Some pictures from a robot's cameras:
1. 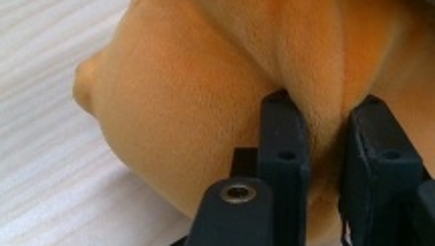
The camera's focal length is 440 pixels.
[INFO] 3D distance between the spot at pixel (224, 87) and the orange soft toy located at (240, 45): 10 millimeters
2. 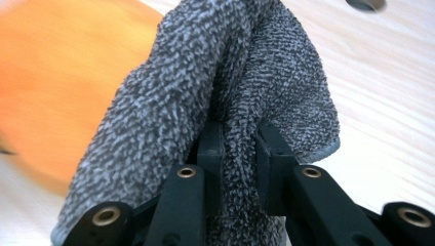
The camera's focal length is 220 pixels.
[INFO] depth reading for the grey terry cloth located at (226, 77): 93 millimeters
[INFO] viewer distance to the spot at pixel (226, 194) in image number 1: 71 millimeters
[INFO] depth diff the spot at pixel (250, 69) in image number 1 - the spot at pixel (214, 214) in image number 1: 33 millimeters
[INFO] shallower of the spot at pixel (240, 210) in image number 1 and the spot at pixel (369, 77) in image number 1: the spot at pixel (240, 210) in image number 1
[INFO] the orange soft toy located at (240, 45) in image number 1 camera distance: 98 millimeters
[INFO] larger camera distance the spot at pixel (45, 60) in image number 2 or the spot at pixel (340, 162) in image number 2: the spot at pixel (45, 60) in image number 2
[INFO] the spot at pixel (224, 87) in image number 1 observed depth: 101 millimeters
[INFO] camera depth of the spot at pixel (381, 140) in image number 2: 190 millimeters
